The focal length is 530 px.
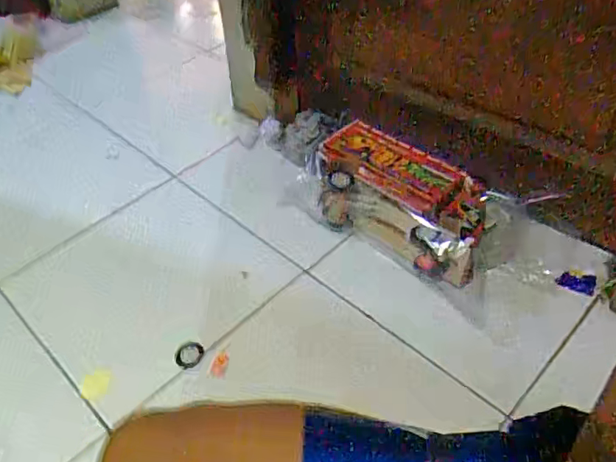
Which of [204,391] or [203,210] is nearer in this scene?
[204,391]

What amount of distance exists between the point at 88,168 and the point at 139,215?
0.461m

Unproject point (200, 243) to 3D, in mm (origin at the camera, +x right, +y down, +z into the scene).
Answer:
(-188, 23, 938)

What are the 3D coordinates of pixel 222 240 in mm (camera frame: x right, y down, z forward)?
(-153, 16, 951)

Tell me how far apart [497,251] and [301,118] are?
519 mm

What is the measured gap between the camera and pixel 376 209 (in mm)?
937

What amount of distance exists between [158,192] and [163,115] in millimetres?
246

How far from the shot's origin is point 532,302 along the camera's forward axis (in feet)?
2.856

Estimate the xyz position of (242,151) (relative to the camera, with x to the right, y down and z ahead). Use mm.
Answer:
(-139, -167, 1126)

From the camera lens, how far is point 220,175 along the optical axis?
44.39 inches

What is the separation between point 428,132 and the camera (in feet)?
3.180

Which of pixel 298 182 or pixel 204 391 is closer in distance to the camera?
pixel 204 391

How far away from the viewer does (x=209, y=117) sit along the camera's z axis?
123.4 cm

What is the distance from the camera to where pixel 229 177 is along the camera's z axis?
1.118m

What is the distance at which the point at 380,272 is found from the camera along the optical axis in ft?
3.034

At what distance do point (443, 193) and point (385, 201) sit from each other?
0.327 ft

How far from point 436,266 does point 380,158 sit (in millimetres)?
223

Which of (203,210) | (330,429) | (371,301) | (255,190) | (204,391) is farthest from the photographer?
(255,190)

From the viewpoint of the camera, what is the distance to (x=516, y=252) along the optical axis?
0.879 metres

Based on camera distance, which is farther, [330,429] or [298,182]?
[298,182]

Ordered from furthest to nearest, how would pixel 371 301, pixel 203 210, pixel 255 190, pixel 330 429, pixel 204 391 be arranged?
pixel 255 190 > pixel 203 210 > pixel 371 301 > pixel 204 391 > pixel 330 429

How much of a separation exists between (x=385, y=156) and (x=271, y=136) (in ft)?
1.162

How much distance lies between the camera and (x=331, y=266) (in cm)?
94.0
